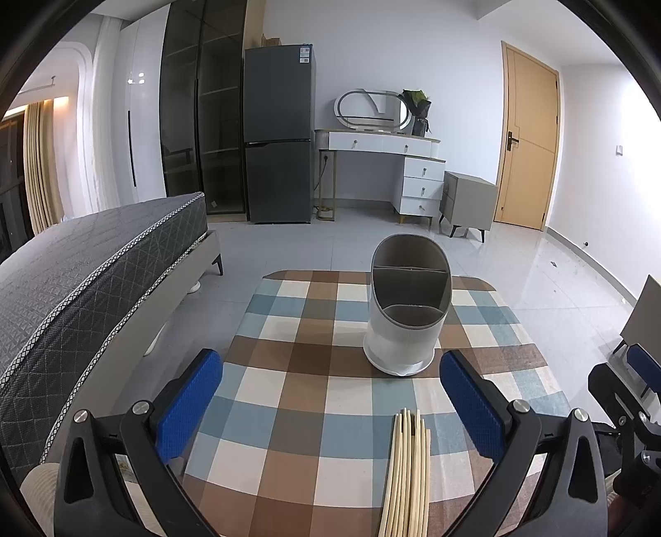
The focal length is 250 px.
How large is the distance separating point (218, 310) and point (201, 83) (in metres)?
1.785

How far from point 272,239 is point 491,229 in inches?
80.07

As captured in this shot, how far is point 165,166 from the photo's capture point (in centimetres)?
169.4

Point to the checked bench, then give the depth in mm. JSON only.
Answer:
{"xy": [289, 413], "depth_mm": 300}

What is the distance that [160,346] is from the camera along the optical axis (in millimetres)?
803

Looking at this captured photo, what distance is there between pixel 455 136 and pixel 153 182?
281.5 cm

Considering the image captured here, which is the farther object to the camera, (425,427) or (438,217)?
(438,217)

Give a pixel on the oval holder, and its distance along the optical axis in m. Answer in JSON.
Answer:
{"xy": [407, 314], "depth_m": 0.314}

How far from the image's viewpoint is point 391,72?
1.632 meters

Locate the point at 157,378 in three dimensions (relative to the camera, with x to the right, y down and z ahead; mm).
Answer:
(-588, 330, 676)

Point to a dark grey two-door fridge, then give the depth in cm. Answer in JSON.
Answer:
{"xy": [279, 132], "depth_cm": 152.6}

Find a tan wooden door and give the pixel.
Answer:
(529, 141)

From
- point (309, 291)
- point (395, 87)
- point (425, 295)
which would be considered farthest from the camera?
point (395, 87)

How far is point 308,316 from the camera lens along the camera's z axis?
1.550ft

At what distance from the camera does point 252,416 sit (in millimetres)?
293

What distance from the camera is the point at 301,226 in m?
1.872

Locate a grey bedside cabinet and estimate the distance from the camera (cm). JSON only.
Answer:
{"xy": [469, 203], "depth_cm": 162.3}

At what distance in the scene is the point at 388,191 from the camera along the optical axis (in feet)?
7.530

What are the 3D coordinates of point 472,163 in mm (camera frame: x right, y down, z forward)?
(1403, -1163, 2031)

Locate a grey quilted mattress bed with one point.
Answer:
(83, 281)

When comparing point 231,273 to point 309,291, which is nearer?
point 309,291

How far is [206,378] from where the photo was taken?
0.091 meters

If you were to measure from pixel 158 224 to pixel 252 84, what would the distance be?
4.308ft
